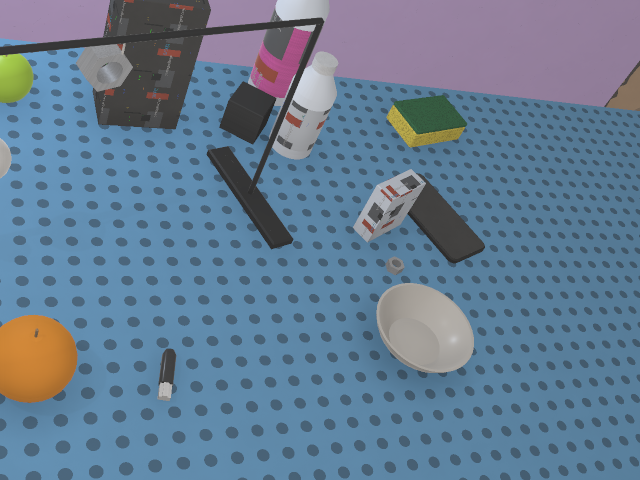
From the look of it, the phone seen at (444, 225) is 109 cm from the camera.
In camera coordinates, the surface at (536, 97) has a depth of 190 cm.
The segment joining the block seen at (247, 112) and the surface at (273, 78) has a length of 9 cm.
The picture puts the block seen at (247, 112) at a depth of 104 cm.
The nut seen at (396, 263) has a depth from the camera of 102 cm.
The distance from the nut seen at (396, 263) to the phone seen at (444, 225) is 11 cm.
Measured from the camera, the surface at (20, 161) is 92 cm away.
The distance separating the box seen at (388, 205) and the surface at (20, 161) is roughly 42 cm.
